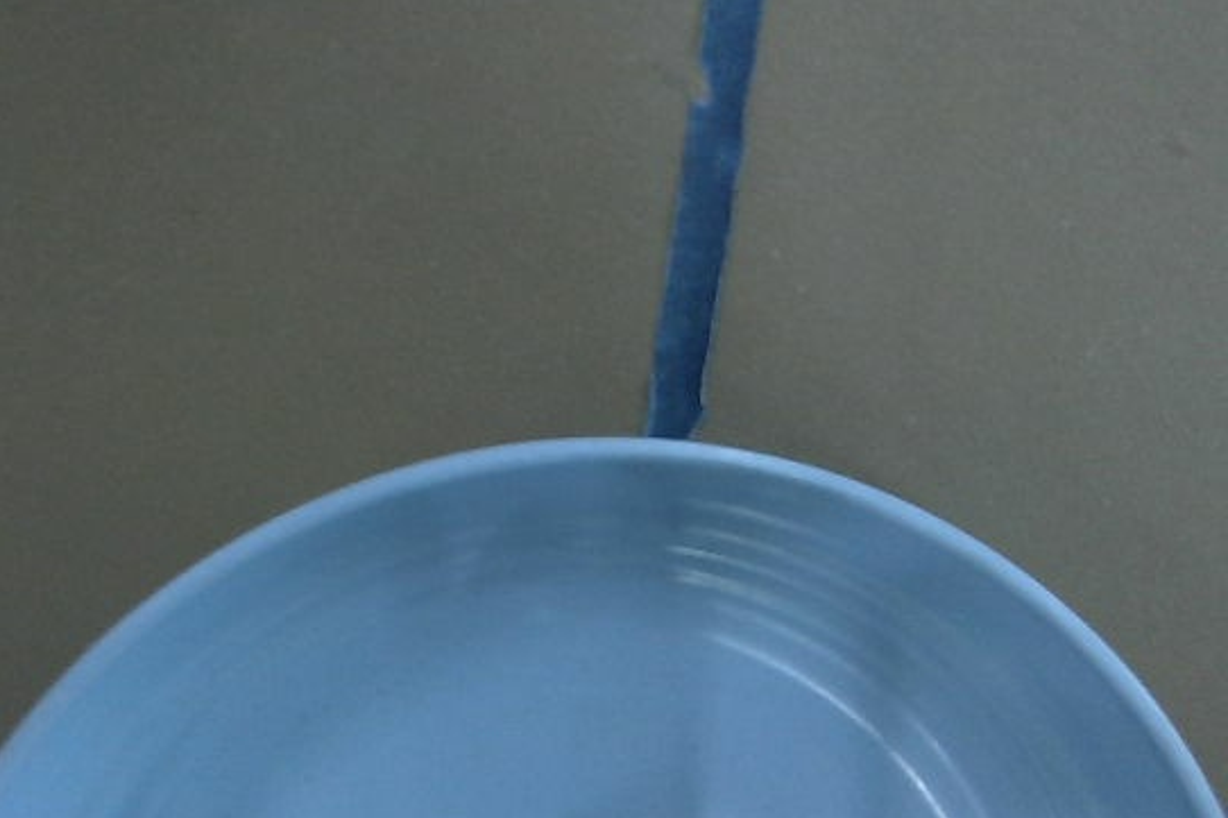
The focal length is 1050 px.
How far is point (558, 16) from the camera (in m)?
0.167
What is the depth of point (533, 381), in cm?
16.8
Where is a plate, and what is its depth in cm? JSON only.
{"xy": [640, 628], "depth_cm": 16.6}
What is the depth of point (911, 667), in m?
0.165
